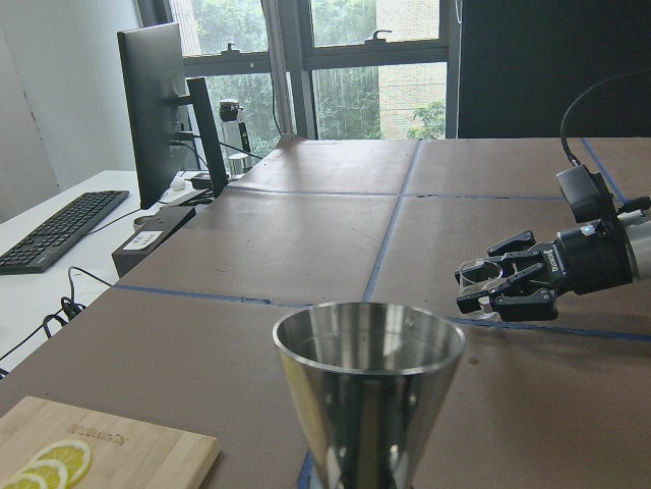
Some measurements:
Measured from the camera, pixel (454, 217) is 85.1 cm away.
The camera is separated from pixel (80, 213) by 125.1 cm.
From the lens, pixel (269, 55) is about 124.3 cm away.
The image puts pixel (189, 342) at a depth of 60.0 cm.
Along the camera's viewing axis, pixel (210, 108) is 109.6 cm out.
